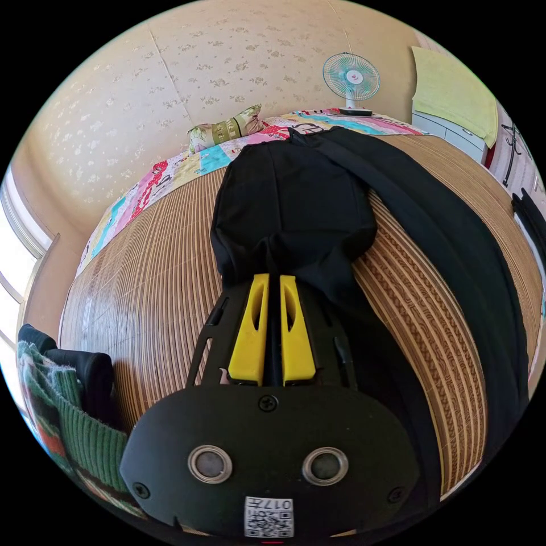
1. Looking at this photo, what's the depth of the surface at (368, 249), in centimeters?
Approx. 26.9 cm
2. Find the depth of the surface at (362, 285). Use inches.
Approx. 9.6 in
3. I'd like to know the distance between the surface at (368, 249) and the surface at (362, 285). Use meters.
Approx. 0.078 m
